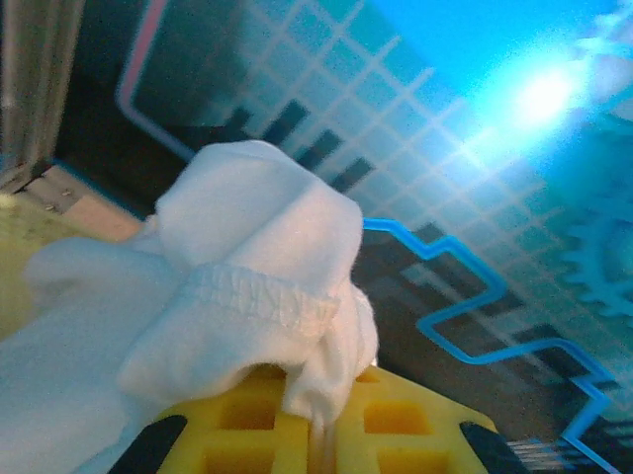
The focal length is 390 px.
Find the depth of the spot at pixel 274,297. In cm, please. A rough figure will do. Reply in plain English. The distance between the lens and the spot at pixel 274,297 is 7 cm.
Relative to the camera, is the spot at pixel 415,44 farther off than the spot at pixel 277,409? yes
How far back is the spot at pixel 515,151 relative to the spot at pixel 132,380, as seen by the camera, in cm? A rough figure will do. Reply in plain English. Compared with the spot at pixel 132,380, the spot at pixel 515,151 is farther from the lens by 27 cm.
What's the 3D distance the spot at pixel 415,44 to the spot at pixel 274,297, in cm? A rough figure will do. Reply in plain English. In the real scene, the spot at pixel 415,44 and the spot at pixel 274,297 are separated by 30 cm, point to point.
